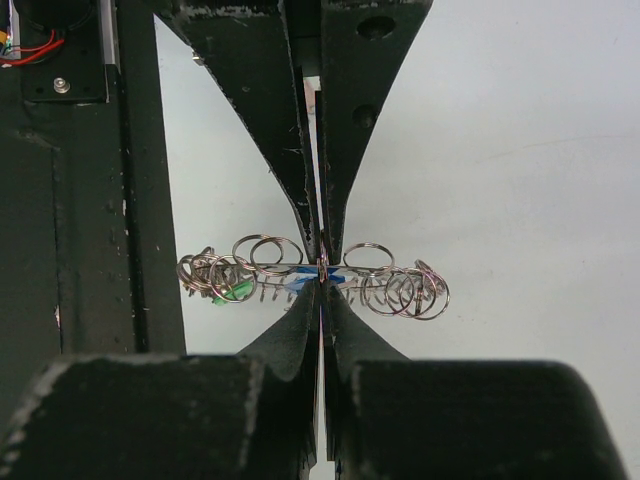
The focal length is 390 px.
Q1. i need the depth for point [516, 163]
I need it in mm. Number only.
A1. 484

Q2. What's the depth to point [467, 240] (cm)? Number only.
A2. 44.8

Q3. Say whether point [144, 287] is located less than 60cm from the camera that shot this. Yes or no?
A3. Yes.

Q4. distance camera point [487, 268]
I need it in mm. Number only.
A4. 446

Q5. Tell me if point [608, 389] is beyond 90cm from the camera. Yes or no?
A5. No.

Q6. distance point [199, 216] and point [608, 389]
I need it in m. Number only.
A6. 0.496

